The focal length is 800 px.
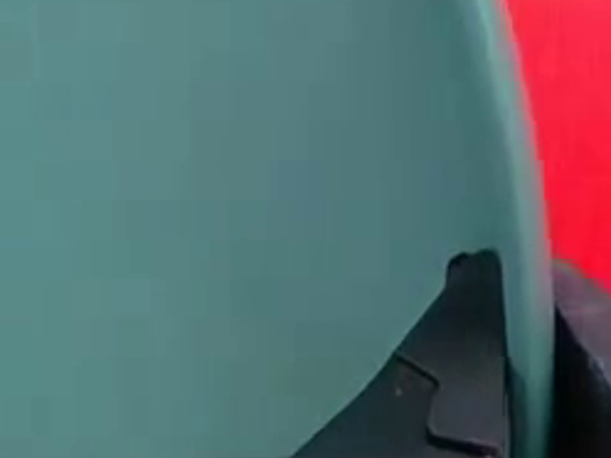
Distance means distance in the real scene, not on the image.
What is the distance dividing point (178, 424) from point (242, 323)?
0.02 meters

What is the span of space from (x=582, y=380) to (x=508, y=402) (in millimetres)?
12

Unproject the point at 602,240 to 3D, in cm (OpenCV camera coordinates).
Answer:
(7.3, 0.3, 19.0)

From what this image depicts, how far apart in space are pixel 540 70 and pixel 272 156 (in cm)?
11.1

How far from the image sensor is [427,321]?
85mm

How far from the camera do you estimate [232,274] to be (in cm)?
13.1

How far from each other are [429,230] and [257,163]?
1.21 inches

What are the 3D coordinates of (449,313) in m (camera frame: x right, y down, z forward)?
(0.016, 0.009, 0.086)

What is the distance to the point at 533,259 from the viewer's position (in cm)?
8.2

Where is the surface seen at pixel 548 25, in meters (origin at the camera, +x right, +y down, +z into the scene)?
(0.066, -0.055, 0.209)

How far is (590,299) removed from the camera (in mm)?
88

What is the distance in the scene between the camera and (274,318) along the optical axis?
5.00 inches

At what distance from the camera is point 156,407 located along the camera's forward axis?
0.14m

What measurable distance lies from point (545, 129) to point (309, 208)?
0.10 metres

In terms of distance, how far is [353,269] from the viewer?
0.383ft

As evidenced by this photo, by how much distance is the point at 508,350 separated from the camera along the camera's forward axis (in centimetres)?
7.9

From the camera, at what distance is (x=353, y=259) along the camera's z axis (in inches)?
4.59
